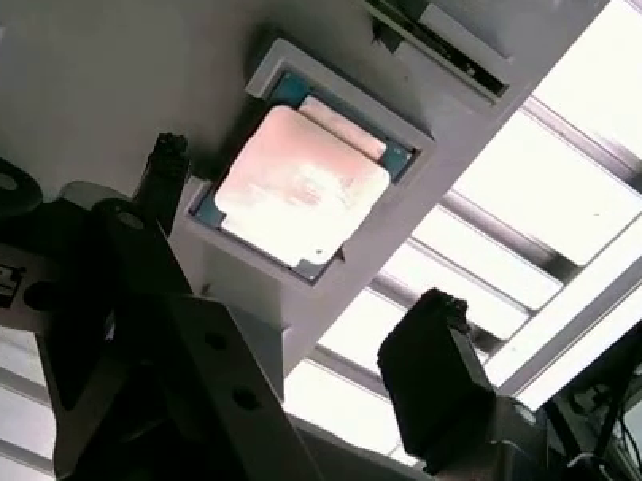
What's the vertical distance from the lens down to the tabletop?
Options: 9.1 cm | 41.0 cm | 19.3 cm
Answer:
19.3 cm
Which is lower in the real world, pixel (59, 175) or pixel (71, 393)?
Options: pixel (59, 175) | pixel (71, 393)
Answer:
pixel (59, 175)
